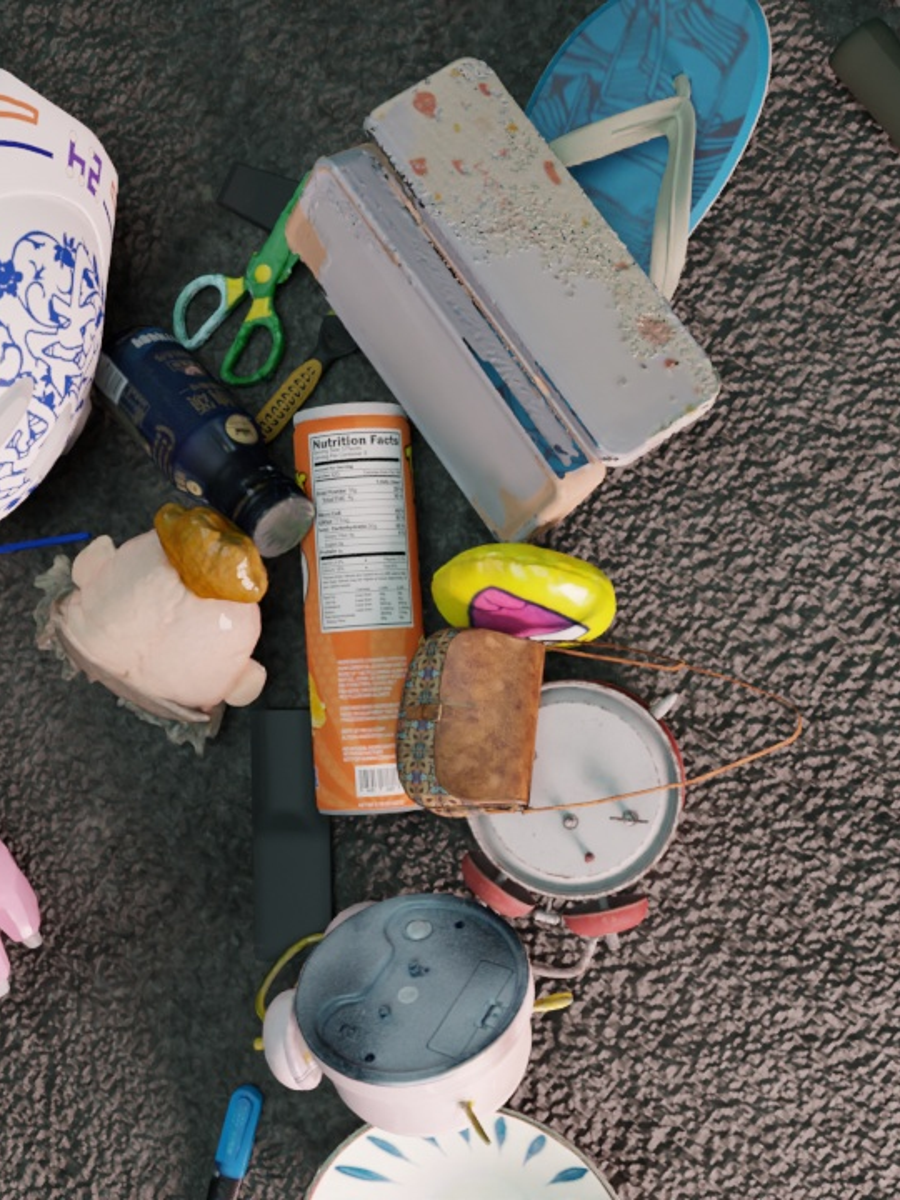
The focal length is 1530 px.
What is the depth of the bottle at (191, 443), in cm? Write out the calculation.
Edge pixels: (122, 336), (290, 550)
True size across the line of sight ~ 14.5 cm
Size in the image = sqrt((290 - 122)**2 + (550 - 336)**2) = 272 px
Depth = focal length * true size / size in the image = 1530 * 14.5 / 272 = 81.6 cm
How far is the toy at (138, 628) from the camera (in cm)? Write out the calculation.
Edge pixels: (200, 506), (200, 754)
True size across the line of sight ~ 13.1 cm
Size in the image = 754 - 506 = 248 px
Depth = focal length * true size / size in the image = 1530 * 13.1 / 248 = 80.8 cm
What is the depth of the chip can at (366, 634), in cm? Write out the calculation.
Edge pixels: (347, 403), (371, 815)
True size across the line of sight ~ 21.9 cm
Size in the image = sqrt((371 - 347)**2 + (815 - 403)**2) = 413 px
Depth = focal length * true size / size in the image = 1530 * 21.9 / 413 = 81.1 cm
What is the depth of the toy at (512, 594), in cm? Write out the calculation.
Edge pixels: (433, 575), (617, 608)
True size across the line of sight ~ 9.5 cm
Size in the image = sqrt((617 - 433)**2 + (608 - 575)**2) = 187 px
Depth = focal length * true size / size in the image = 1530 * 9.5 / 187 = 77.7 cm
